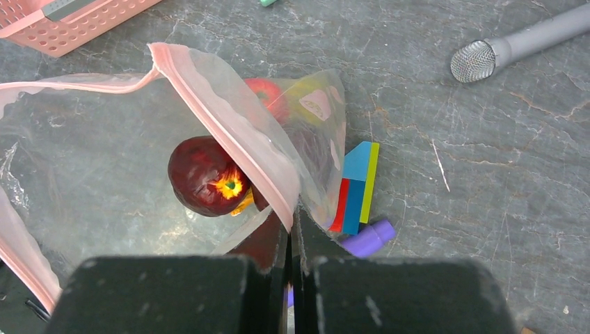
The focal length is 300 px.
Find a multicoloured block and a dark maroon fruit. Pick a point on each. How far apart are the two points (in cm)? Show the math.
Multicoloured block: pixel (354, 188), depth ≈ 35.5 cm
Dark maroon fruit: pixel (205, 178), depth ≈ 24.8 cm
Difference in the image plane ≈ 14.5 cm
Depth difference = 35.5 - 24.8 = 10.7 cm
Distance = √(difference in the image plane² + depth difference²) = √(14.5² + 10.7²) = 18.0 cm
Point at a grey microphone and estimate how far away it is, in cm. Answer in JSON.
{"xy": [515, 42], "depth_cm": 35.0}
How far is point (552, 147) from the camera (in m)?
0.377
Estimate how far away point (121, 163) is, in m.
0.402
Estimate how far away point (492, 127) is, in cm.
38.2
